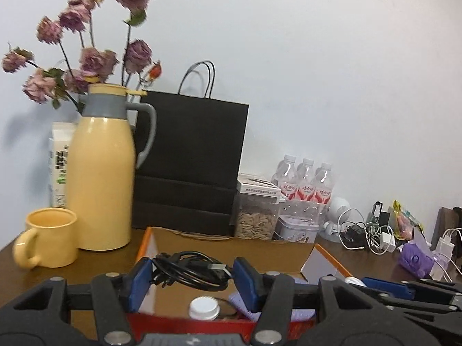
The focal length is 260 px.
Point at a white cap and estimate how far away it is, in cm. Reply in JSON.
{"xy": [204, 308], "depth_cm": 32.1}
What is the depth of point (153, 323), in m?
0.23
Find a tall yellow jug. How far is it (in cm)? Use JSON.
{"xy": [104, 173], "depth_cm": 43.2}
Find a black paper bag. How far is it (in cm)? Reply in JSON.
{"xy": [192, 163], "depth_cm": 58.5}
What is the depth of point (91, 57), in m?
0.41
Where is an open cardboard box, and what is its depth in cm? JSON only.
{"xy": [230, 245], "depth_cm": 45.7}
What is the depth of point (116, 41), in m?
0.59
